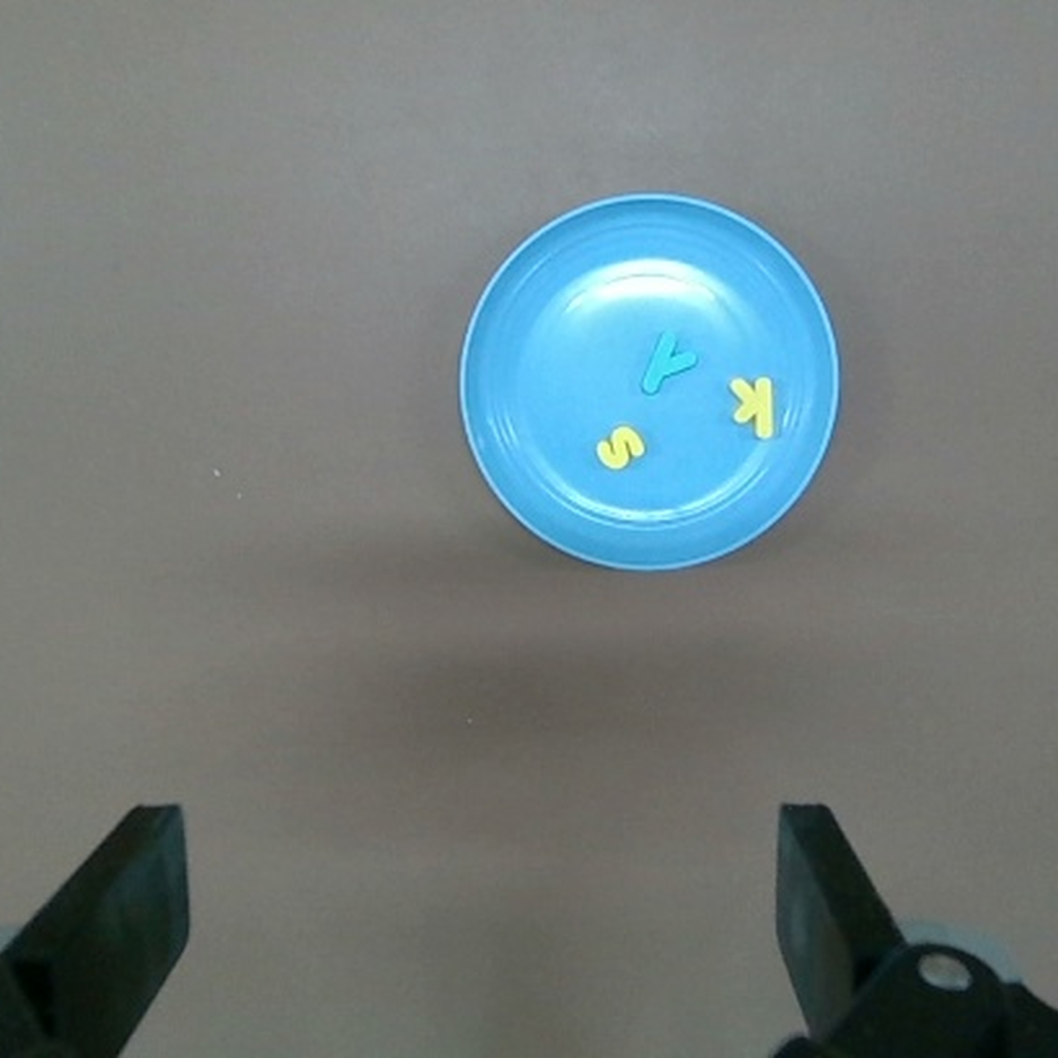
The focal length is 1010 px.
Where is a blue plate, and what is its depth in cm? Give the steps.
Position in the image: (653, 358)
Opposite edges: (516, 516), (783, 249)
Span in pixels = sqrt((783 - 516)**2 + (516 - 249)**2) = 378 px
True span ~ 19.7 cm
Depth = focal length * true span / span in pixels = 1010 * 19.7 / 378 = 52.6 cm
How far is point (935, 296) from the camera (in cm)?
53.9
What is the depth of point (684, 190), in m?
0.54
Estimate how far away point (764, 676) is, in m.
0.57
